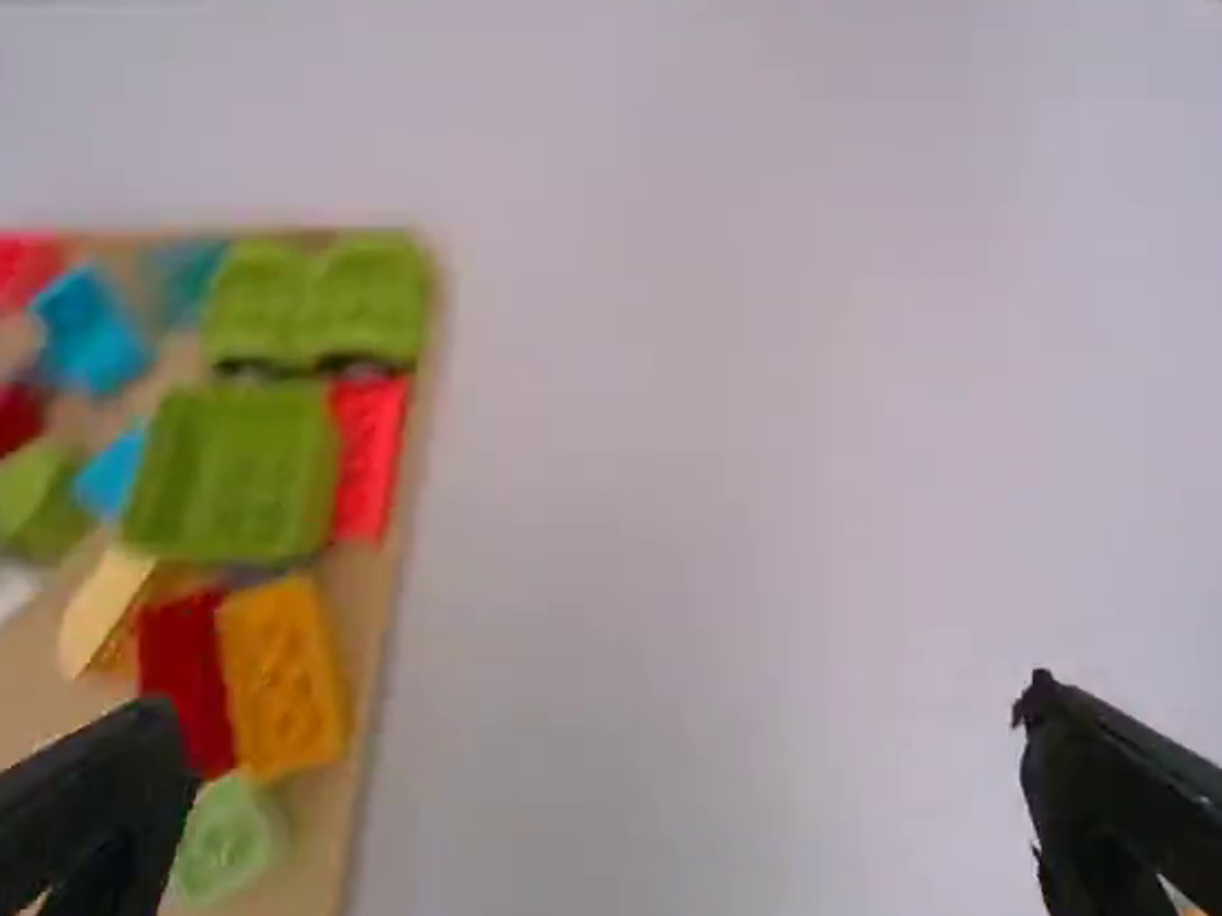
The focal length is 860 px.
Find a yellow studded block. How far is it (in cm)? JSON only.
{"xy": [271, 626], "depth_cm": 30.2}
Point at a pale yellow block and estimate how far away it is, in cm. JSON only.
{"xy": [106, 597], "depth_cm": 30.3}
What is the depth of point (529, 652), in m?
0.310
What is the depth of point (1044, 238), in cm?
34.4
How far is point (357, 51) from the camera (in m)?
0.440
